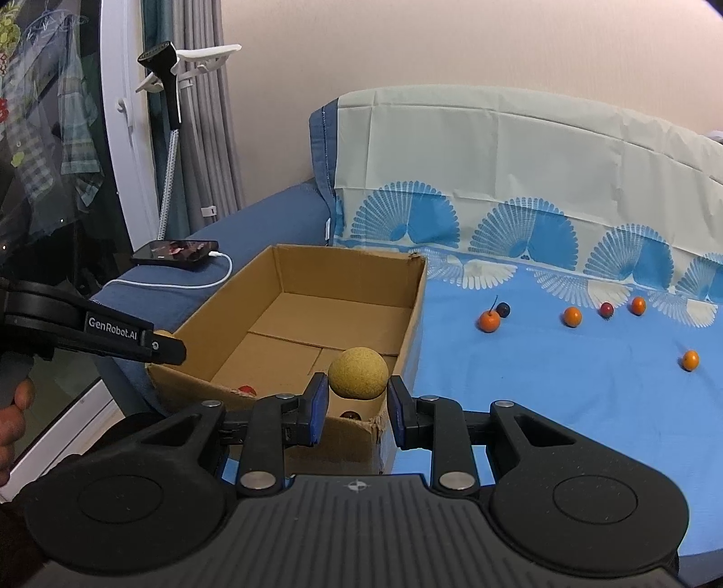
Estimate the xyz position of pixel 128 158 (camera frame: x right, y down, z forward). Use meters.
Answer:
(-0.823, -0.513, 0.922)

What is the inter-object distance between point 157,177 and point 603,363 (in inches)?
50.16

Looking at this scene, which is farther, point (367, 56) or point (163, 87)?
point (367, 56)

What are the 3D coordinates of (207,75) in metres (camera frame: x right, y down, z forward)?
(-0.506, -0.759, 0.861)

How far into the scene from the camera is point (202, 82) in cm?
84.9

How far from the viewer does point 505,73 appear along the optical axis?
69.1 cm

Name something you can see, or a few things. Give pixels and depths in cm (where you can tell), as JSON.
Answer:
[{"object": "open cardboard box", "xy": [411, 312]}, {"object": "red fruit", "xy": [246, 390]}, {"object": "phone", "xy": [175, 248], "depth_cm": 50.7}, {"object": "dark fruit", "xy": [350, 415]}]

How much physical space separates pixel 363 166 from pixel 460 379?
1.874 ft

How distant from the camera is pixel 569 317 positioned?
0.546 metres

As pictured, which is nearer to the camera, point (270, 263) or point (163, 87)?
point (270, 263)

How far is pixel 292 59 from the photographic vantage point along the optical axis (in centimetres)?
86.9

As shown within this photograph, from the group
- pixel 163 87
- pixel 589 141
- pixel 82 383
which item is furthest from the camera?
pixel 82 383

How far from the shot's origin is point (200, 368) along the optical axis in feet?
1.414

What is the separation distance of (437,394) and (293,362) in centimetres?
21.5

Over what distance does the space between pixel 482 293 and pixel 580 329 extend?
0.216 m

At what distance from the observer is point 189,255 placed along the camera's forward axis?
0.483 metres

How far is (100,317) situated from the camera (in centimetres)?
12.5

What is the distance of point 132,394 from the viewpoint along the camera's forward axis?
36.7 cm
